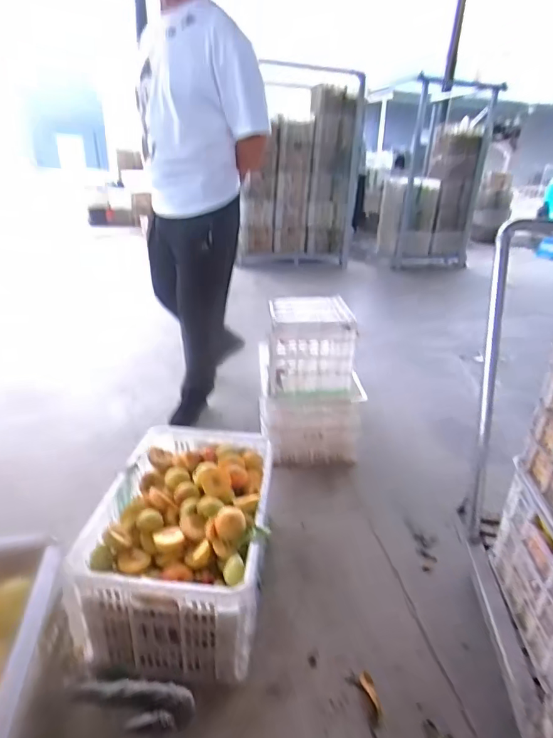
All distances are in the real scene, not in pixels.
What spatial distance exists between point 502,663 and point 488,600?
120mm

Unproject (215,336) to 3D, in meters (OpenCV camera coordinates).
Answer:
(-0.252, -0.137, 1.811)

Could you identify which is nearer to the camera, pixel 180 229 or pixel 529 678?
pixel 529 678

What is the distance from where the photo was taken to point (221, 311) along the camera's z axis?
1.795 meters

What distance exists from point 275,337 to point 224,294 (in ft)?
1.373

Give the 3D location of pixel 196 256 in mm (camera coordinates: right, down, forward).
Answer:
(-305, -427, 1658)

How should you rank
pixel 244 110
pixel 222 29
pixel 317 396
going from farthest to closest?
1. pixel 317 396
2. pixel 244 110
3. pixel 222 29

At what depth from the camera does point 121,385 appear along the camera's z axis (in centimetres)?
208.7

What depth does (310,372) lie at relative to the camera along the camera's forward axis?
1529mm

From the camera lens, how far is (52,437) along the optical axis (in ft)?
5.754

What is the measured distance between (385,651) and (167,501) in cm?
61.1

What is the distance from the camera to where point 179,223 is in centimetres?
162.6

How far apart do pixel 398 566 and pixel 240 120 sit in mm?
1450

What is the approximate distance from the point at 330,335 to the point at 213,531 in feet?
2.540

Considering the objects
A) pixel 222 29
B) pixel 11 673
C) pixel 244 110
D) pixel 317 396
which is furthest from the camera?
pixel 317 396

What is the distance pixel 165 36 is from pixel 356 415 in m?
1.341

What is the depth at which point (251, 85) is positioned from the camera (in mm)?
1286

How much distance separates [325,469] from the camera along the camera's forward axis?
160.3cm

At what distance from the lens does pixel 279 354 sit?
1.503 m

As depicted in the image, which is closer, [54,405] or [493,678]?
[493,678]

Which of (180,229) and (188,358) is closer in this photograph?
(180,229)

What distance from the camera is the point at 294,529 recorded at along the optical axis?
5.236 ft

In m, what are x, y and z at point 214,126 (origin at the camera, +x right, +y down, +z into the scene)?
(-0.200, -0.776, 1.392)
